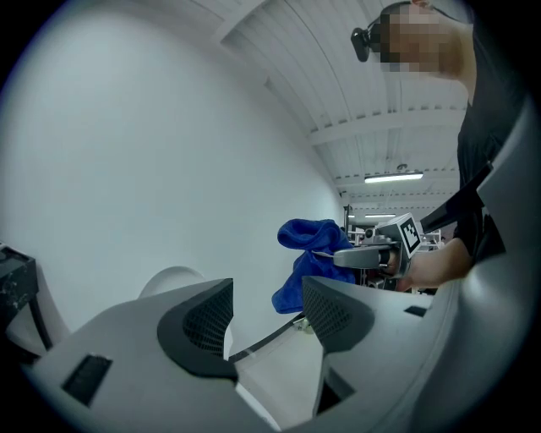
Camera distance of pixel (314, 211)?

1.81 m

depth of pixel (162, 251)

0.46 m

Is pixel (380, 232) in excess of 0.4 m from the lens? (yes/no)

no

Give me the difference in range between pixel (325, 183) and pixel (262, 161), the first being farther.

1.30 m

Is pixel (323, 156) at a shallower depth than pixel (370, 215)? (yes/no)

yes

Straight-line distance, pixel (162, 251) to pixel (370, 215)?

5.43 m

